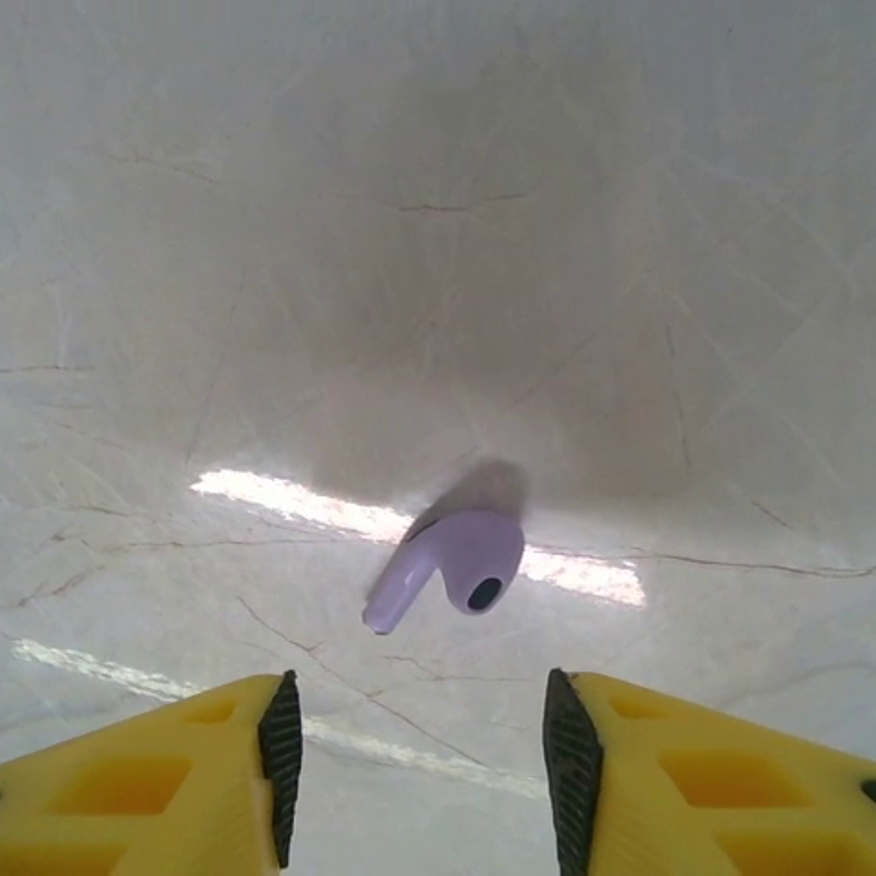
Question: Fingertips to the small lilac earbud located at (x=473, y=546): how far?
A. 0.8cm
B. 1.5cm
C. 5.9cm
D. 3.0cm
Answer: D

